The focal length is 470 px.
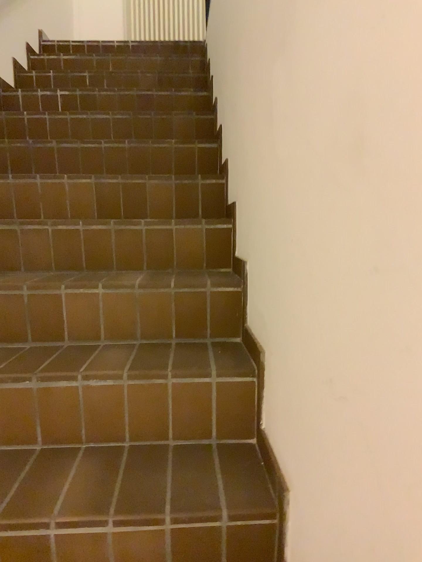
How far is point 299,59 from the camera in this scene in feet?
2.51

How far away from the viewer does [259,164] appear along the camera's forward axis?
3.79 ft

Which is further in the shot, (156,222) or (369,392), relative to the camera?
(156,222)

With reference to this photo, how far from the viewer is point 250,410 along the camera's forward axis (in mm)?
1136

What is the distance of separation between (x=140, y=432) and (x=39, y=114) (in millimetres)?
1894

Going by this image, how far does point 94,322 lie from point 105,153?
1.05m

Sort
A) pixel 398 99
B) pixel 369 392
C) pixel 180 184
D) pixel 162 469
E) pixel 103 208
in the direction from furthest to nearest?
1. pixel 180 184
2. pixel 103 208
3. pixel 162 469
4. pixel 369 392
5. pixel 398 99

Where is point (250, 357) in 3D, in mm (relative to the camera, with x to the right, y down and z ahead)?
(101, 208, 1179)

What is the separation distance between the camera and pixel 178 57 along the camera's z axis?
3273 mm

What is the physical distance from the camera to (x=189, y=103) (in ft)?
8.75

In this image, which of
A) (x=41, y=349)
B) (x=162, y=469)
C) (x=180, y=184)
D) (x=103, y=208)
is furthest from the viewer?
(x=180, y=184)

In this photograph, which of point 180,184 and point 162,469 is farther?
point 180,184

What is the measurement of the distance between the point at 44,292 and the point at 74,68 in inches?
85.4

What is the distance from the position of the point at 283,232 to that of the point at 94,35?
171 inches

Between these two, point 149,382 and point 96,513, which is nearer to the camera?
point 96,513

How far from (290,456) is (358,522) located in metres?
0.33

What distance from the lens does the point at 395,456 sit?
16.7 inches

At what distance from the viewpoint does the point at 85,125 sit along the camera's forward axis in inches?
93.0

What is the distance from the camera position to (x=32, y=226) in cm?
164

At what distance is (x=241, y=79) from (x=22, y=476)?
125cm

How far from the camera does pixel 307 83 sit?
715mm

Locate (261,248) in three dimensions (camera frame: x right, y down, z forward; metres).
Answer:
(0.12, -0.06, 1.12)

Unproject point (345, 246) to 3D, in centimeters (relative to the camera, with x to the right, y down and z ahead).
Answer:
(16, -3, 56)
